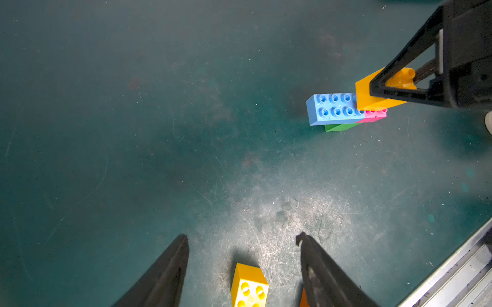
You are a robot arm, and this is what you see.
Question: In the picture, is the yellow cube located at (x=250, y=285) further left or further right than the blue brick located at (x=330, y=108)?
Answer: left

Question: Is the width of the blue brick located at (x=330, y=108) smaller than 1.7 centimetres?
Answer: no

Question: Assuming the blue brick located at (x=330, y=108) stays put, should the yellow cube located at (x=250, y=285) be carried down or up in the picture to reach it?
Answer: up

